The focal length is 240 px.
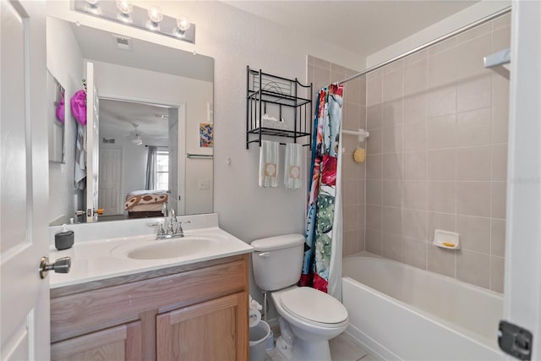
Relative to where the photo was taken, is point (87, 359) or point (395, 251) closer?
point (87, 359)

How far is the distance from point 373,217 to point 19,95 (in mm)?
2523

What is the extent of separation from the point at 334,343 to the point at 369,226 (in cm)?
113

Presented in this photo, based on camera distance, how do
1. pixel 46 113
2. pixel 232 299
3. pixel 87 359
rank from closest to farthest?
pixel 46 113 → pixel 87 359 → pixel 232 299

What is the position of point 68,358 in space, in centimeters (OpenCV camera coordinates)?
(-73, 64, 86)

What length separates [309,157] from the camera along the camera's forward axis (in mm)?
2092

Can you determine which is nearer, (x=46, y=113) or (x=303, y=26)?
(x=46, y=113)

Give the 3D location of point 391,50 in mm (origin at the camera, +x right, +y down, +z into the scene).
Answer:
(1147, -1231, 2271)

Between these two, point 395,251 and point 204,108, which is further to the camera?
point 395,251

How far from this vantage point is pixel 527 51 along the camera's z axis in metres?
0.42

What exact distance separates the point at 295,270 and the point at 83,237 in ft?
4.39

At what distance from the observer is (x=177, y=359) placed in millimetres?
1045

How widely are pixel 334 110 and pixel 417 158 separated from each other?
86 centimetres

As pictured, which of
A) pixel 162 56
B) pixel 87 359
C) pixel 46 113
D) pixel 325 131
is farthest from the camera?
pixel 325 131

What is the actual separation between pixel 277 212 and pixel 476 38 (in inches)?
75.0

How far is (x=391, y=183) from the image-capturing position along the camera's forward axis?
2.25m

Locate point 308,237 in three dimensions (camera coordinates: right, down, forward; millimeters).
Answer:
(307, 462, 1961)

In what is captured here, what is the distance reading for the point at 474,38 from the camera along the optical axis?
1713mm

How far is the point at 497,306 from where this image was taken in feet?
5.14

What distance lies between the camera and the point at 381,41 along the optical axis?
219 cm

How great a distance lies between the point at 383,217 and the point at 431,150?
74cm

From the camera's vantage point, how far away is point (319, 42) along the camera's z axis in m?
2.13

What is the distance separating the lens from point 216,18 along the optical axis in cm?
165
